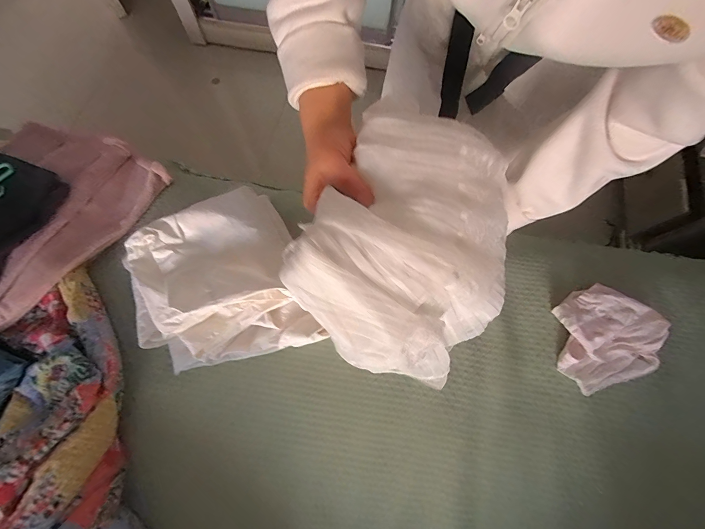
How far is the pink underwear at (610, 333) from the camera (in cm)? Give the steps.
Opposite edges: (560, 322), (670, 323)
True size ~ 19.9 cm
Apparent size = sqrt((670 - 560)**2 + (323 - 322)**2) = 110 px
Focal length ~ 310 px
Depth = focal length * true size / apparent size = 310 * 19.9 / 110 = 56.1 cm
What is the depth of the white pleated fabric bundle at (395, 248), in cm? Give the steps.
Opposite edges: (481, 134), (346, 362)
True size ~ 24.1 cm
Apparent size = sqrt((481 - 346)**2 + (362 - 134)**2) = 265 px
Depth = focal length * true size / apparent size = 310 * 24.1 / 265 = 28.2 cm
